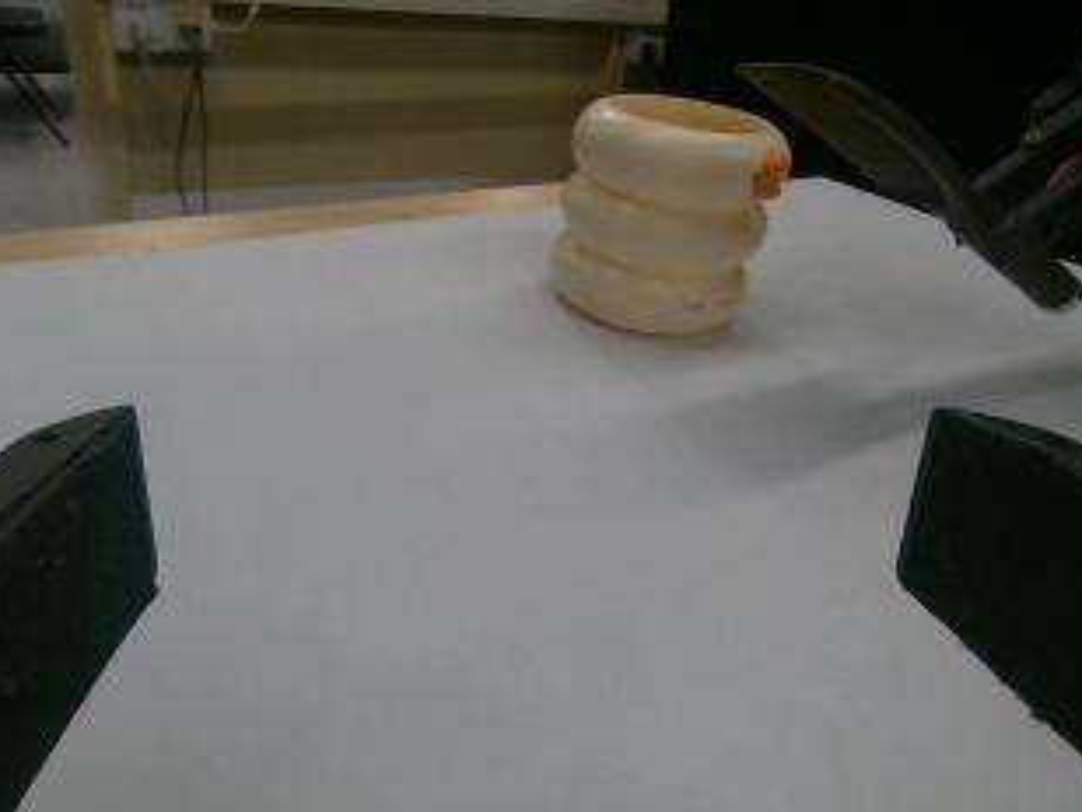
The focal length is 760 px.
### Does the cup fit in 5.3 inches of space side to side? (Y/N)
Y.

